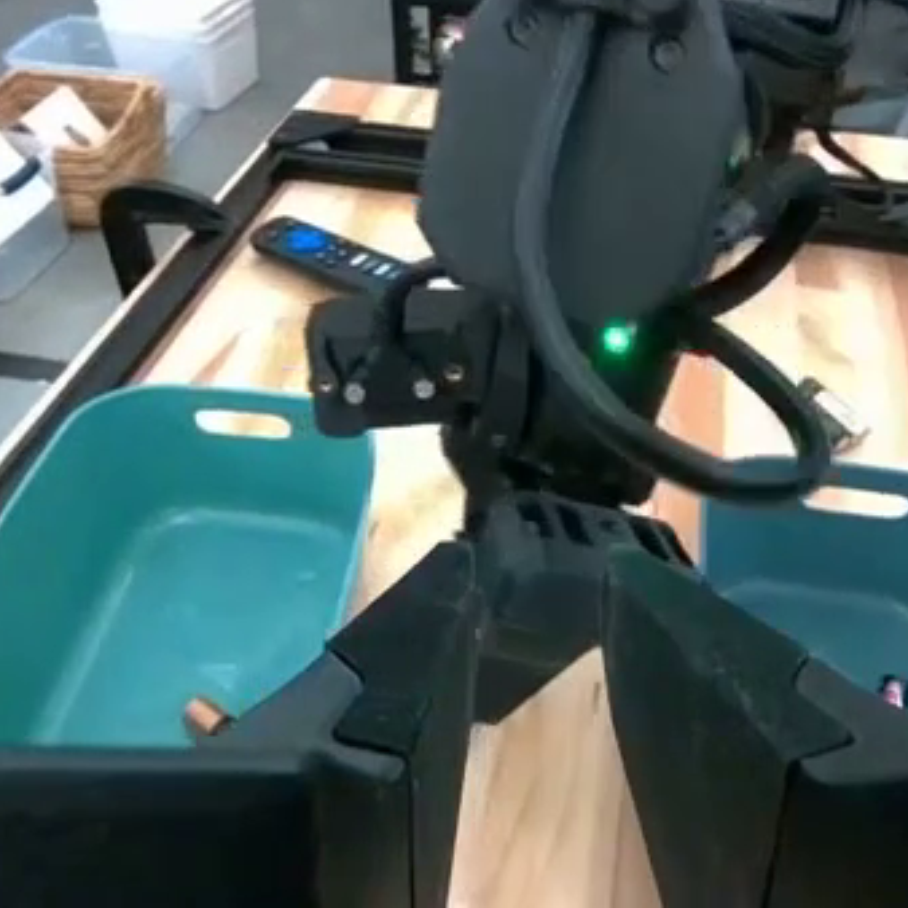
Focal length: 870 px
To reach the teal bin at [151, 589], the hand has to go left.
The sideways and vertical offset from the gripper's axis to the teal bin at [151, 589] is 164 mm left and 163 mm down.
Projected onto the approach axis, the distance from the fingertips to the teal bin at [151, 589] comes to 279 mm.
